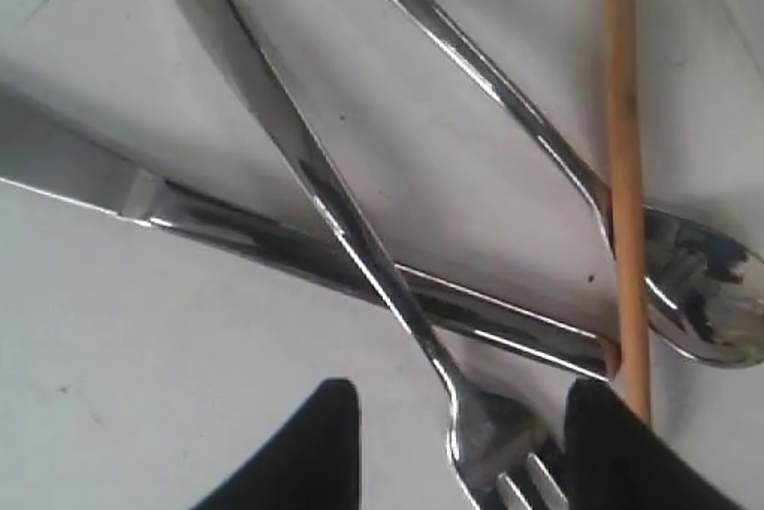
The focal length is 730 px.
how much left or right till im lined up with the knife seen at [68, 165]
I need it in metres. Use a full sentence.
With respect to the gripper tips, the lateral displacement of the knife seen at [68, 165] is 0.078m to the left.

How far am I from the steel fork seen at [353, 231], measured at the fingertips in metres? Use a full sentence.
The steel fork seen at [353, 231] sits 0.055m from the gripper's fingertips.

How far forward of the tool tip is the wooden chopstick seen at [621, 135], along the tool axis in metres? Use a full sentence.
Counting only the direction the gripper points, the wooden chopstick seen at [621, 135] is ahead of the jaw tips by 0.059m.

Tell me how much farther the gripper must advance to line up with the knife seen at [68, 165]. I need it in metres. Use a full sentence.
The remaining forward travel before the fingers are even with the knife seen at [68, 165] is 0.042m.

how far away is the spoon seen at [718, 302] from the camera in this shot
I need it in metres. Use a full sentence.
As far as I can tell, the spoon seen at [718, 302] is 0.154m from the camera.

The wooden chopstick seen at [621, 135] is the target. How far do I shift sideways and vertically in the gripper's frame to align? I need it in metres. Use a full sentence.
Aligning the claw with the wooden chopstick seen at [621, 135] in gripper coordinates takes 0.035m to the right and 0.036m up.

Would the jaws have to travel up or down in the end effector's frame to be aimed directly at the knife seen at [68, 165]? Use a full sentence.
In the gripper's frame, the vertical direction toward the knife seen at [68, 165] is up.

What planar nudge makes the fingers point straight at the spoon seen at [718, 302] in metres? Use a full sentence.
Pointing the fingers straight at the spoon seen at [718, 302] calls for a shift of 0.053m to the right and 0.005m up.

